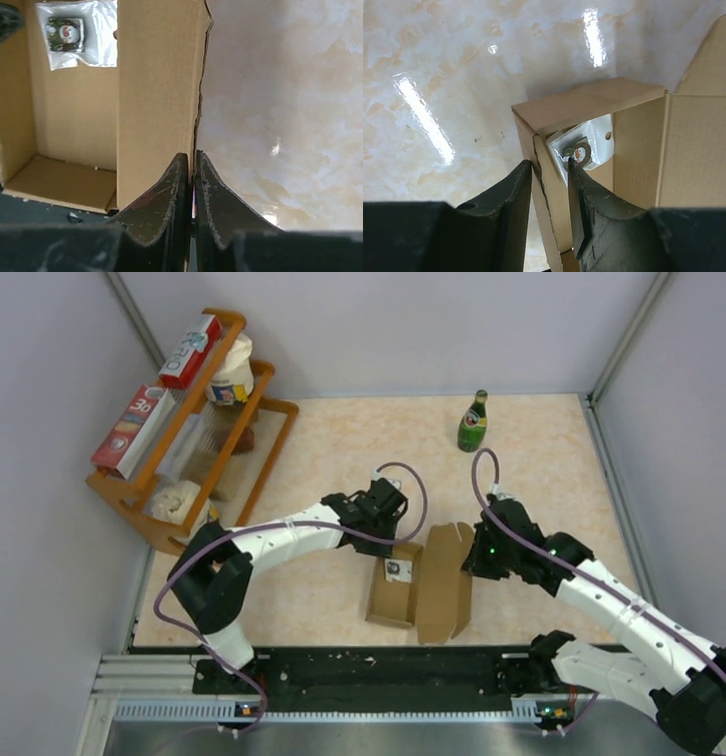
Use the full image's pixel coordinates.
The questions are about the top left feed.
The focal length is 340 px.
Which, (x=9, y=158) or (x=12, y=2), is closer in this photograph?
(x=12, y=2)

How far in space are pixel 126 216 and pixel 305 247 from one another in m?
0.057

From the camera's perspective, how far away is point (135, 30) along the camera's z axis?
196 millimetres

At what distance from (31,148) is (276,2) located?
9.72 inches

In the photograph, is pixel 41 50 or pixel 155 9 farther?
pixel 41 50

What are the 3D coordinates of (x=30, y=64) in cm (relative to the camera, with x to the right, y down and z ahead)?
(-12.7, -6.0, 29.1)

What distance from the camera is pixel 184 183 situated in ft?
0.356

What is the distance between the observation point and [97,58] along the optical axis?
26.9cm

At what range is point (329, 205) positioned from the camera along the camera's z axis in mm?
255

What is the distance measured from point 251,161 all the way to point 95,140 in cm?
13.7

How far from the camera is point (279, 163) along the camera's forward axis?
25.8 cm

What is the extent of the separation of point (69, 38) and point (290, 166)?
0.635 feet

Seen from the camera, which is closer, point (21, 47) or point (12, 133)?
point (21, 47)

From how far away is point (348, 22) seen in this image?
201mm

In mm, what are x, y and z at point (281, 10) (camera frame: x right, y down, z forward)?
(65, -81, 214)

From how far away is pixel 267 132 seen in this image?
0.252 metres

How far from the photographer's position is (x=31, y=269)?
0.107 ft
